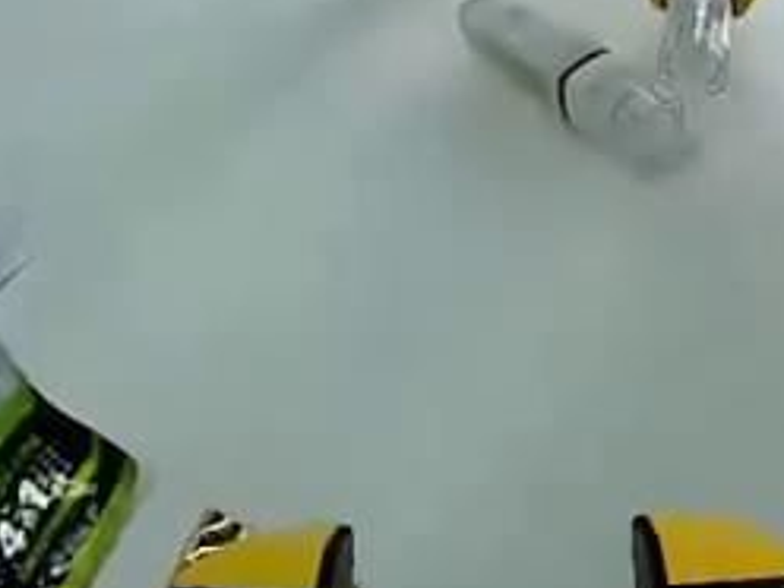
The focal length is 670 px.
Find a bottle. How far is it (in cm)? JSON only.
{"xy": [624, 115], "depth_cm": 24.7}
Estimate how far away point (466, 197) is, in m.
0.26
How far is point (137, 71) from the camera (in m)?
0.39
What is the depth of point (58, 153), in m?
0.35
